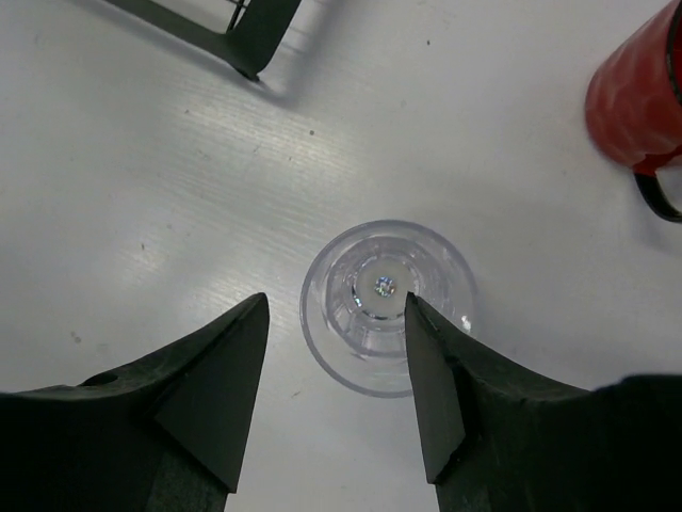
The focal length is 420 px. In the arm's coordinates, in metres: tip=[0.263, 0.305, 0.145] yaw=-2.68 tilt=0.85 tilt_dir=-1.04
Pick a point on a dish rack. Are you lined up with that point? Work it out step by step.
Dish rack: pixel (250, 37)
Where the gripper would land if it went straight down: (359, 275)
Error right in the image ~ -0.054 m
Error up in the image ~ 0.133 m
Image right, in the arm's axes = (cos(yaw), sin(yaw)) = (cos(-2.68), sin(-2.68)) = (-0.895, -0.445)
Image up, in the arm's axes = (-sin(yaw), cos(yaw)) = (0.445, -0.895)
Move = error right * image right + error up * image up = -0.054 * (-0.895, -0.445) + 0.133 * (0.445, -0.895) = (0.108, -0.095) m
Goal = tip + move = (0.263, 0.305) + (0.108, -0.095) = (0.371, 0.210) m
Distance to move = sqrt(0.108**2 + (-0.095)**2) = 0.144 m
Lined up (within 0.02 m)? 0.144 >= 0.02, so no
